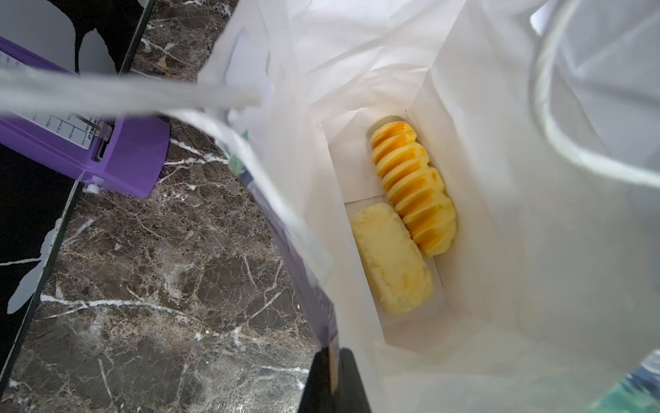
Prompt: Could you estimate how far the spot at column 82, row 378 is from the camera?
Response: Roughly 29.1 centimetres.

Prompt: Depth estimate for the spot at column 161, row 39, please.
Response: Roughly 37.4 centimetres.

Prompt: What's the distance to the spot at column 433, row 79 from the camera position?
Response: Roughly 25.2 centimetres.

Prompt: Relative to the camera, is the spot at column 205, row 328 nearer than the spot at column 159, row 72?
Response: Yep.

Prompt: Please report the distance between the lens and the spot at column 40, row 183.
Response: Roughly 33.7 centimetres.

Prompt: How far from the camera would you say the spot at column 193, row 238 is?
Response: Roughly 32.3 centimetres.

